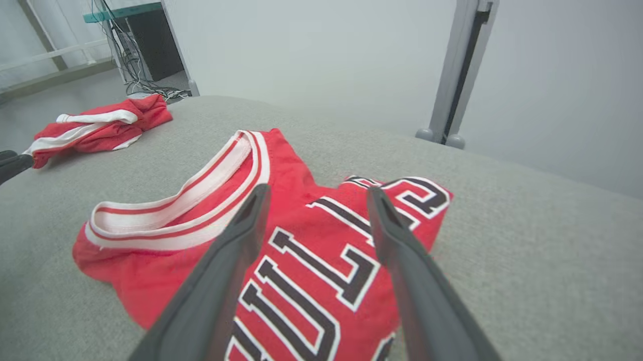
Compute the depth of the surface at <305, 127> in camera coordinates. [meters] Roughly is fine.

Depth: 0.37 m.

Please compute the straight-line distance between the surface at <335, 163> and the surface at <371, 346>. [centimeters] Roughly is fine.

Somewhere around 20 cm.

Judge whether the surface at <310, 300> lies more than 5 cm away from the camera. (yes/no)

yes

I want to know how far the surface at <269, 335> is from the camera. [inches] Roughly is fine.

Around 5 in.

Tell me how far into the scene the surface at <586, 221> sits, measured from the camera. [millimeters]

204 mm, roughly.

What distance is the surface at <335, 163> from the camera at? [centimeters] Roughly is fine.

Around 28 cm.

